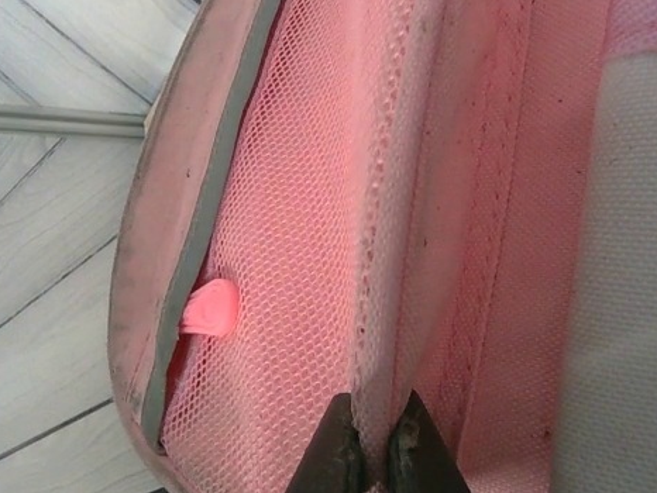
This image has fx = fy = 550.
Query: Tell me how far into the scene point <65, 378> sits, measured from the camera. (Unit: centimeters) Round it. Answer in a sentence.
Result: The z-distance from the camera to point <65, 378> is 72 cm.
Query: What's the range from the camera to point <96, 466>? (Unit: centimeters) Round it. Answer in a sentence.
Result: Along the camera's viewing axis, point <96, 466> is 71 cm out.
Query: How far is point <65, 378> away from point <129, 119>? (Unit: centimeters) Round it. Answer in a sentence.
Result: The actual distance between point <65, 378> and point <129, 119> is close to 35 cm.
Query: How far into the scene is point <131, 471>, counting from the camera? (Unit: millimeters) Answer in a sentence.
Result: The range from the camera to point <131, 471> is 719 mm.
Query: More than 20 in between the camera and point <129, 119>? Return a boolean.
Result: true
